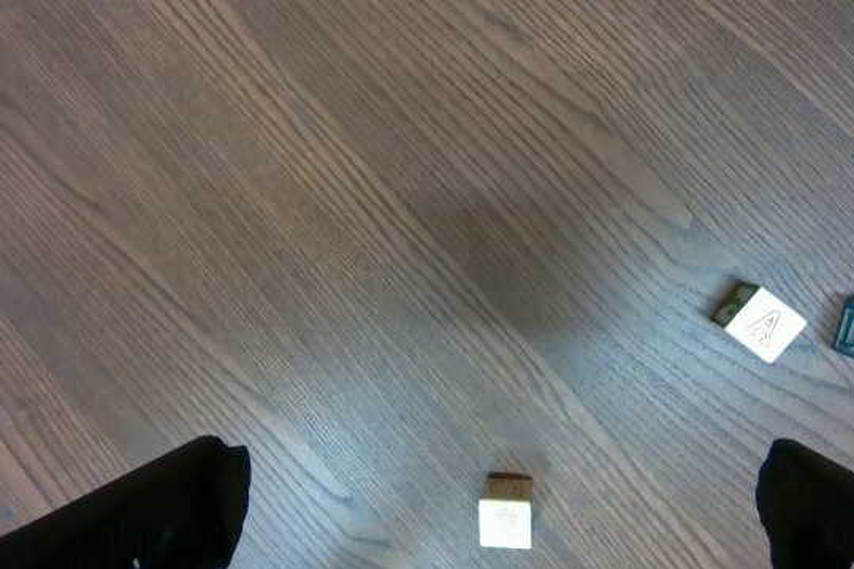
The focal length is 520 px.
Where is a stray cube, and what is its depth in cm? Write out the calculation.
Location: (504, 506)
Edges: (479, 511), (529, 511)
Size in the image = 529 - 479 = 50 px
Real size: about 3.0 cm
Distance = focal length * real size / size in the image = 520 * 3.0 / 50 = 31.2 cm
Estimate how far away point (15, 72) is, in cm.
35.7
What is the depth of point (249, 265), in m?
0.343
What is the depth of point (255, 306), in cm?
34.5
